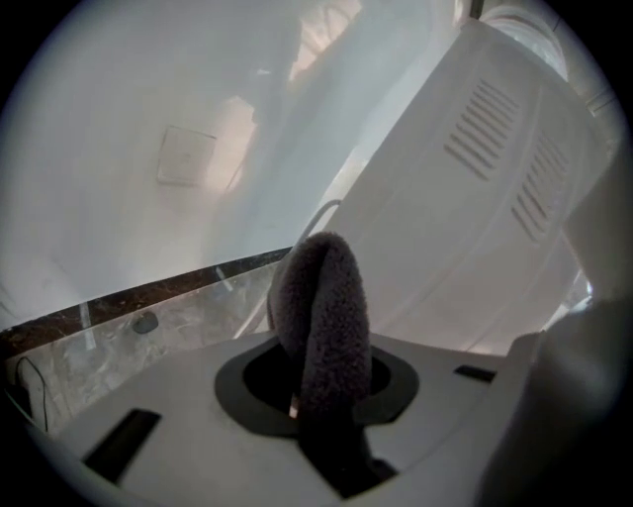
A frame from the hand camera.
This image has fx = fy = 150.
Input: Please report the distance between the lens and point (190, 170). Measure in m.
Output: approximately 0.192 m
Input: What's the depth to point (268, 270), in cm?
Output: approximately 66.2 cm
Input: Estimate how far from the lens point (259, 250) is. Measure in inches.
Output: approximately 22.0 in
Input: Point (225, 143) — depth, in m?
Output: approximately 0.206 m
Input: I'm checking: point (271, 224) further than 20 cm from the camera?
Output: yep
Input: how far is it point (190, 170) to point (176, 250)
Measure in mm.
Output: approximately 179 mm
